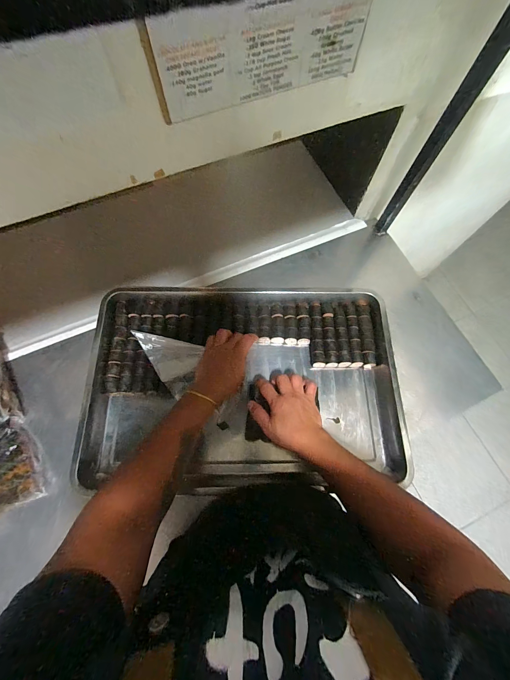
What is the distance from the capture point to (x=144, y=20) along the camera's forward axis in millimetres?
276

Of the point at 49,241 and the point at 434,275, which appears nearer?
the point at 49,241

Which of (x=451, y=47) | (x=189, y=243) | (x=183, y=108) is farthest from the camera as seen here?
(x=189, y=243)

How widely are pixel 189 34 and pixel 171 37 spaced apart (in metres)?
0.020

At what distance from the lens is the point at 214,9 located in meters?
0.290

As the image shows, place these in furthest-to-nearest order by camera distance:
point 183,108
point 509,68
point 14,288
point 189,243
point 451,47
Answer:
1. point 189,243
2. point 14,288
3. point 509,68
4. point 451,47
5. point 183,108

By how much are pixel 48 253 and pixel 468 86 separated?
2.756ft

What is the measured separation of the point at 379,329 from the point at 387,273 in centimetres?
19.5

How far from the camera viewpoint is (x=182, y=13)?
0.283 meters

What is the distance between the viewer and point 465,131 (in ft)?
2.034

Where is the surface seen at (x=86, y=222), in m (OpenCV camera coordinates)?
(-0.382, -0.267, 0.646)

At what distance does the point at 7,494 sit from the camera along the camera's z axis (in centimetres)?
48.1

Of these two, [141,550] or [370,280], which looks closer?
[141,550]

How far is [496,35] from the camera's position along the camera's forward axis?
38.4 centimetres

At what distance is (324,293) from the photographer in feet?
2.085

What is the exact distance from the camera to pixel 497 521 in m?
0.540

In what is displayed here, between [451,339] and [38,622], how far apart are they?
0.770 metres

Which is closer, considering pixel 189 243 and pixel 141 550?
pixel 141 550

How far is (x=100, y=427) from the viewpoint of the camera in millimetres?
536

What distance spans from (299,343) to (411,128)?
46.0cm

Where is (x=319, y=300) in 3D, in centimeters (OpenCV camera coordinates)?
(14.4, -8.7, 63.4)

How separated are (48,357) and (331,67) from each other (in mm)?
717

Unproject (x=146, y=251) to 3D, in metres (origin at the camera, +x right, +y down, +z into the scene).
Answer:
(-0.279, -0.228, 0.733)
